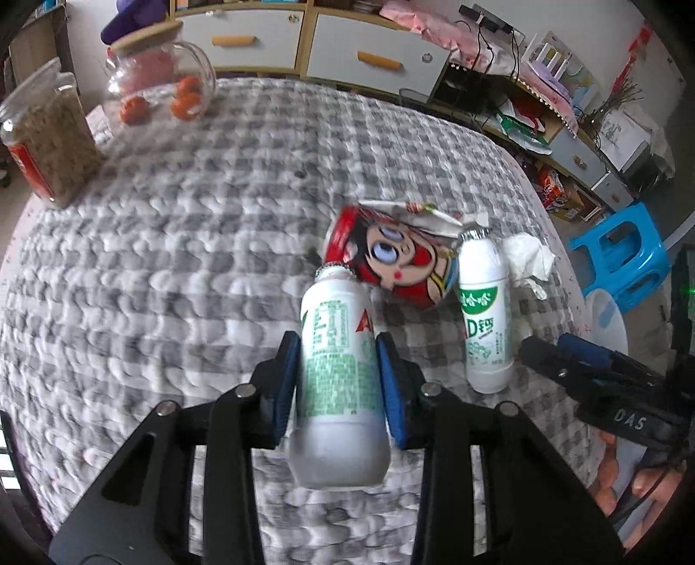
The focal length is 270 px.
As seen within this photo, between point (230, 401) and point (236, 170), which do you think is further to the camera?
point (236, 170)

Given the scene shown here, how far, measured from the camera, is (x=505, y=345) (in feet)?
0.491

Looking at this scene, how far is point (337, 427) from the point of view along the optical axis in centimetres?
7.6

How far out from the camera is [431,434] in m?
0.061

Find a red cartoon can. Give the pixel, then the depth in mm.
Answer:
(391, 257), 156 mm

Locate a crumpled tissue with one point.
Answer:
(527, 257)

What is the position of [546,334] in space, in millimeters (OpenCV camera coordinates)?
(223, 65, 213)

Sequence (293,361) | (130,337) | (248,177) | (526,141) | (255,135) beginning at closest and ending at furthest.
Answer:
(293,361) < (130,337) < (248,177) < (255,135) < (526,141)

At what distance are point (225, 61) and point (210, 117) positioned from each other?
0.520 meters

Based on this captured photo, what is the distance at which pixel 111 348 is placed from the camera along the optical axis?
5.10 inches

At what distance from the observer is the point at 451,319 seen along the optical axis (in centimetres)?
19.9

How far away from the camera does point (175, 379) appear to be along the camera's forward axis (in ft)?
0.442

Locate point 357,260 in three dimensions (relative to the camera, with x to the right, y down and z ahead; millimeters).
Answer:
(12, -8, 156)

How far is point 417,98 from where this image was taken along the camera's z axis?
0.630m

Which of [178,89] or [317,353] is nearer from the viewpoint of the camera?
[317,353]

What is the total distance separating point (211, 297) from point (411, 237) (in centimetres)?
13.6

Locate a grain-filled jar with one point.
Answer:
(47, 130)

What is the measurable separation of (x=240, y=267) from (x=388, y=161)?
0.642ft

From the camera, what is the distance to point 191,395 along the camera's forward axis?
0.133 meters

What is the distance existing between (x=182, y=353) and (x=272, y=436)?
0.112 metres

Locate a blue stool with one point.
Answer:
(621, 252)
